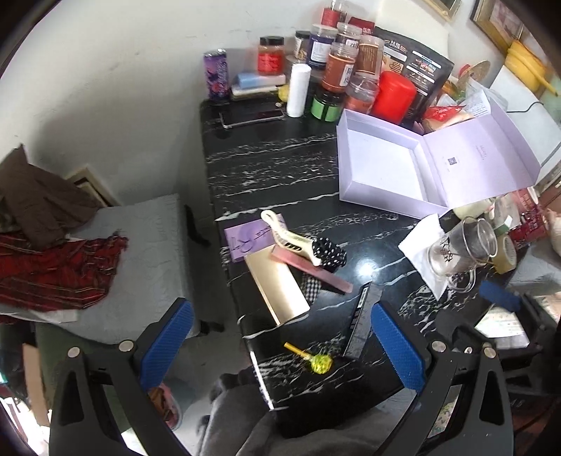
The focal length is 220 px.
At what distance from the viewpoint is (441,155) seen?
0.354 metres

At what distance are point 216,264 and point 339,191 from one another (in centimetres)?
83.0

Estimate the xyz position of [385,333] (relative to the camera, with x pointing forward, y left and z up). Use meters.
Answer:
(0.089, -0.052, -0.047)

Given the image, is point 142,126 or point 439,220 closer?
point 439,220

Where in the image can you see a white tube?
(298,89)

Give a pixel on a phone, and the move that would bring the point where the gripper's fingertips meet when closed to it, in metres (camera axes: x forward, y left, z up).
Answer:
[251,118], offset (0.307, 0.065, 0.308)

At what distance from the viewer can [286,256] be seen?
0.270 metres

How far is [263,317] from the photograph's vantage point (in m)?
0.283

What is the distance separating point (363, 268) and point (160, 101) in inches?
24.84

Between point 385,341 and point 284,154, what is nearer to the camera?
point 385,341

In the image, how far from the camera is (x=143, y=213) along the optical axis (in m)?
0.629

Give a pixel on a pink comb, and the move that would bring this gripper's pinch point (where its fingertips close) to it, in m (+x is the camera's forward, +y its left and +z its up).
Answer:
(312, 270), offset (0.147, -0.043, -0.009)

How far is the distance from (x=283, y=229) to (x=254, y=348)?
168 mm

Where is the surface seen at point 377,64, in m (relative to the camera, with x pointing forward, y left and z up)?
(0.324, -0.218, 0.384)

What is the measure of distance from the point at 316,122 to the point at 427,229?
34.5 cm

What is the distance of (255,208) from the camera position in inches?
13.69

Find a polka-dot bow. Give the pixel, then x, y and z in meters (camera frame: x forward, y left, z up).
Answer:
[330, 253], at (0.251, -0.060, -0.019)

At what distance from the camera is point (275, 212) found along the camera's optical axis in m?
0.348

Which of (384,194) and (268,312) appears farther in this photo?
(384,194)

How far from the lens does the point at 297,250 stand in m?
0.281

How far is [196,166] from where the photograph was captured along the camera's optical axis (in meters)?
0.714

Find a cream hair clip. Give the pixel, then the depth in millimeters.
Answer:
(291, 239), 278 millimeters

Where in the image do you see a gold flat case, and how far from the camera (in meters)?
(277, 284), 0.264 meters
